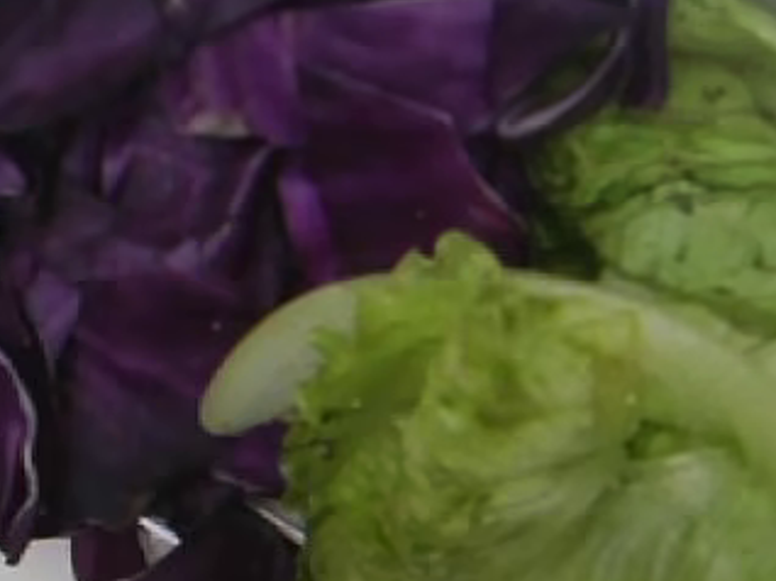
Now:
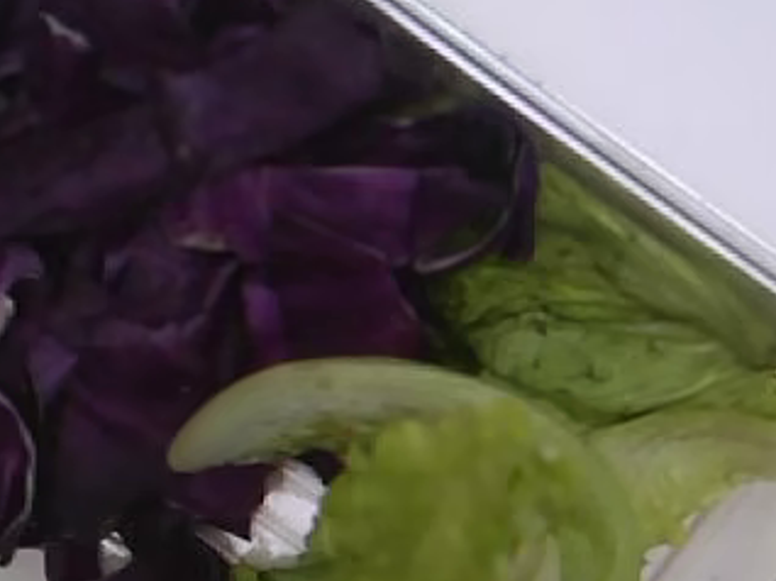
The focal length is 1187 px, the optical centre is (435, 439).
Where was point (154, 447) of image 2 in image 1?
[186, 404]
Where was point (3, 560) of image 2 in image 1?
[13, 558]
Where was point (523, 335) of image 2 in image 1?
[659, 217]
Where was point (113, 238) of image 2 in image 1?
[109, 133]
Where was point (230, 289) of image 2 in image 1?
[262, 187]
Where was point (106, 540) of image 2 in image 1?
[146, 521]
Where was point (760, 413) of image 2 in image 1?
out of view
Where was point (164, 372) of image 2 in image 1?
[188, 305]
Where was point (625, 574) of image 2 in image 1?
out of view
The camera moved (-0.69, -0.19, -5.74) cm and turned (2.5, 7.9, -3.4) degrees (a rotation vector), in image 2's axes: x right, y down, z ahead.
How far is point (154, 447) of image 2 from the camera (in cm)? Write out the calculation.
In image 1: (186, 404)
Lens distortion: small
Without the rotation = (186, 404) rotated by (-2.5, -7.9, 3.4) degrees = (10, 435)
Disparity in x = 10 - 154 = -144 px
Pixels from centre = 10 - 435 = -425 px
Depth = (focal length · move right - pixels from centre · move ahead) / disparity = (1187 · (-0.69) - (-425) · (-5.74)) / (-144) = (-819.03 - 2439.5) / (-144) = -3258.53 / (-144) = 22.6 cm
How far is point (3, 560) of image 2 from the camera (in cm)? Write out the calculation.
In image 1: (13, 558)
Lens distortion: small
Without the rotation = (13, 558) rotated by (-2.5, -7.9, 3.4) degrees = (-193, 588)
Disparity in x = -193 - 3 = -196 px
Pixels from centre = -193 - 435 = -628 px
Depth = (focal length · move right - pixels from centre · move ahead) / disparity = (1187 · (-0.69) - (-628) · (-5.74)) / (-196) = (-819.03 - 3604.72) / (-196) = -4423.75 / (-196) = 22.6 cm
